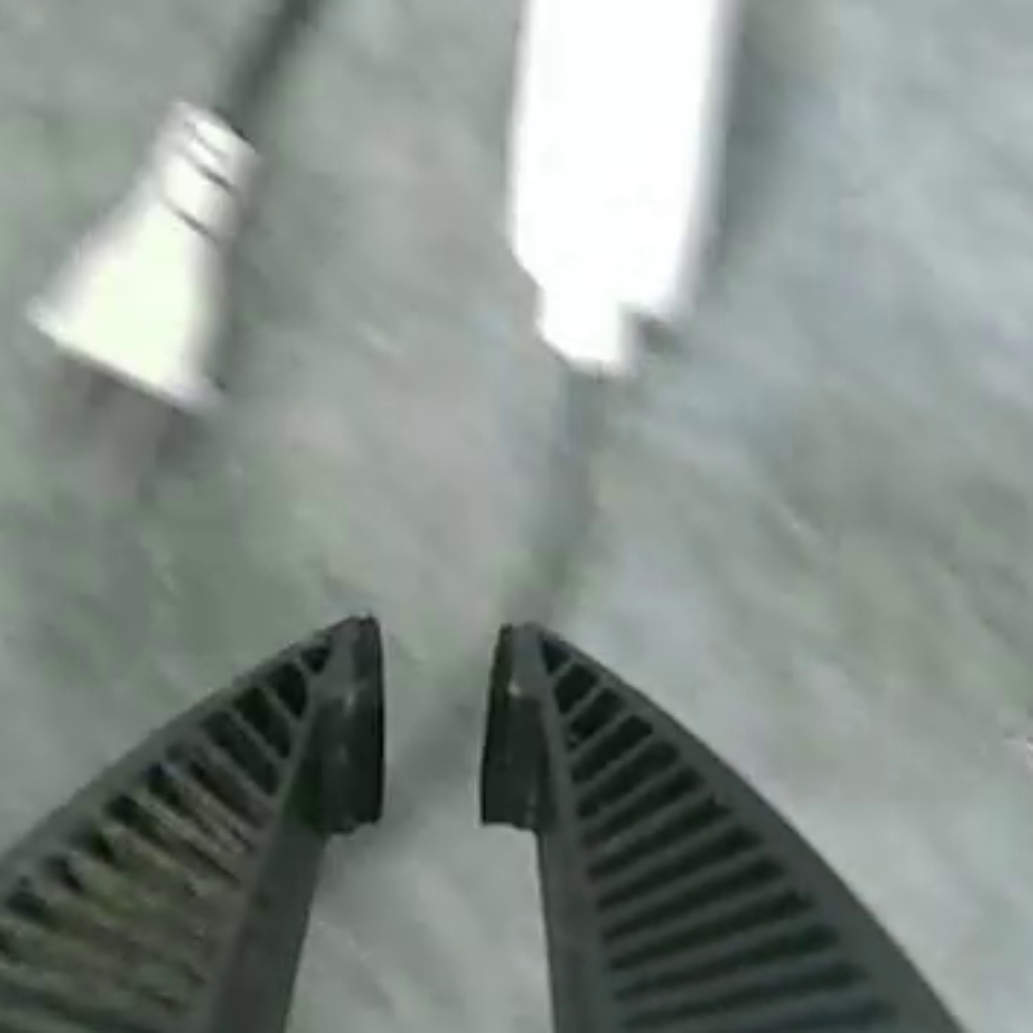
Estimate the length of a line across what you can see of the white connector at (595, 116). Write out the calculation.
Actual size ~ 2.9 cm
Edge pixels: (517, 107), (724, 131)
Size in pixels = sqrt((724 - 517)**2 + (131 - 107)**2) = 208 px
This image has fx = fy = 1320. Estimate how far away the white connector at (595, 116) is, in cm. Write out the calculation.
Distance = focal length * actual size / size in pixels = 1320 * 2.9 / 208 = 18.4 cm
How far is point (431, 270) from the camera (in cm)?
20.1
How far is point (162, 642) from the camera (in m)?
0.205
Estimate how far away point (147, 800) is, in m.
0.102
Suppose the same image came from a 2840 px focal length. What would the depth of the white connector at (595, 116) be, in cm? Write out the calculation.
Distance = focal length * actual size / size in pixels = 2840 * 2.9 / 208 = 39.6 cm
